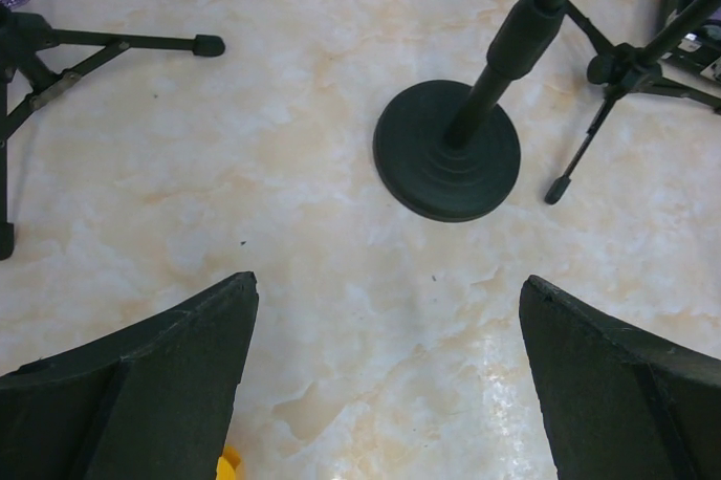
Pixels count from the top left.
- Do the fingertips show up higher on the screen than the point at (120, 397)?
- Yes.
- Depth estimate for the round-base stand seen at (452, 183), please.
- The round-base stand seen at (452, 183) sits 31.3 cm from the camera.
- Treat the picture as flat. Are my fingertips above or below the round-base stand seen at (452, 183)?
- In the picture, the fingertips are below the round-base stand seen at (452, 183).
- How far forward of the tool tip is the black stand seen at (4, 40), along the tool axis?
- The remaining forward travel before the fingers are even with the black stand seen at (4, 40) is 14.7 cm.
